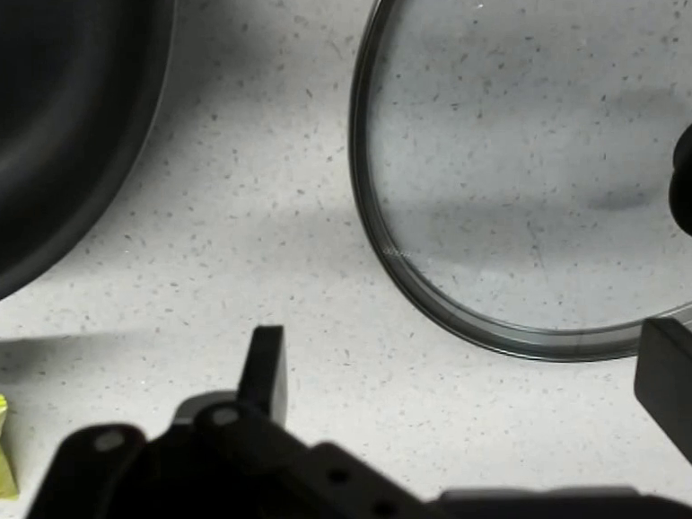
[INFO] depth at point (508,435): 407 mm
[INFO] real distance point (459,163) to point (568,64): 59 mm
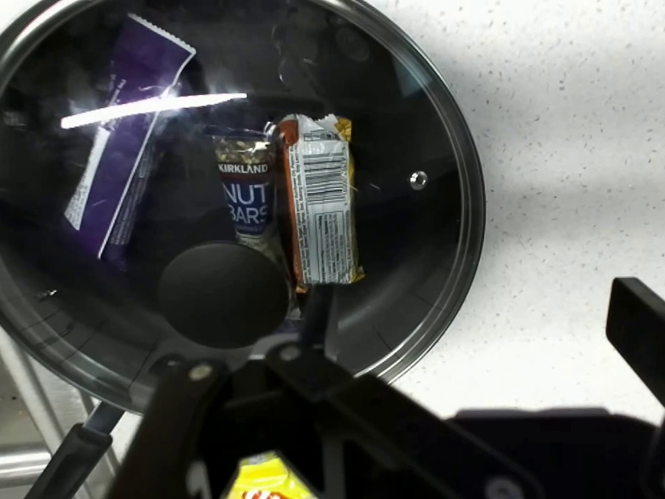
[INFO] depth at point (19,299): 301 mm
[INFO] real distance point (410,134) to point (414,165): 22 mm
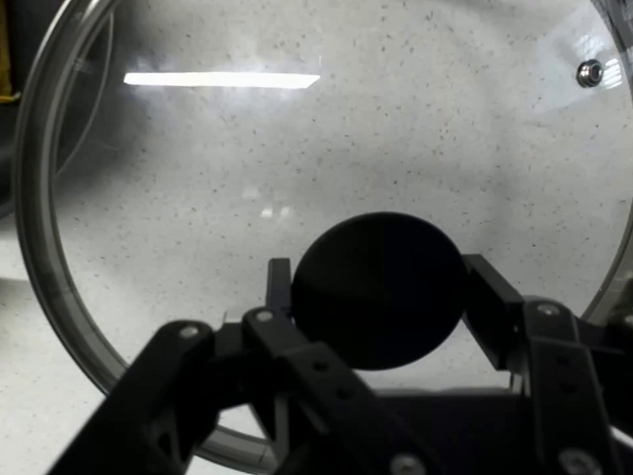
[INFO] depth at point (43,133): 191 mm
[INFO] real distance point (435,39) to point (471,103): 46 mm
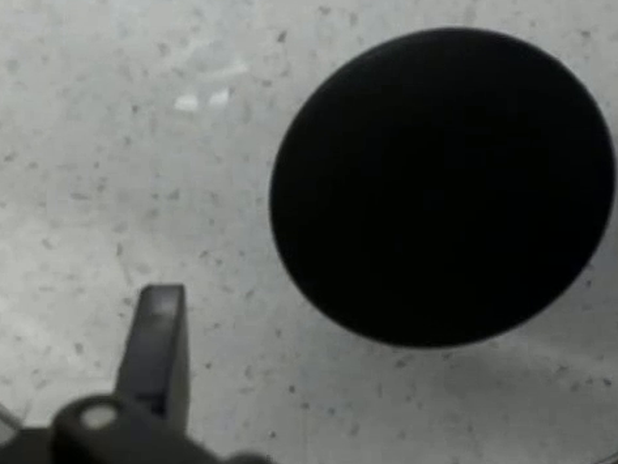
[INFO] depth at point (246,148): 228 mm
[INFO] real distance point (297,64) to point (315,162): 66 mm
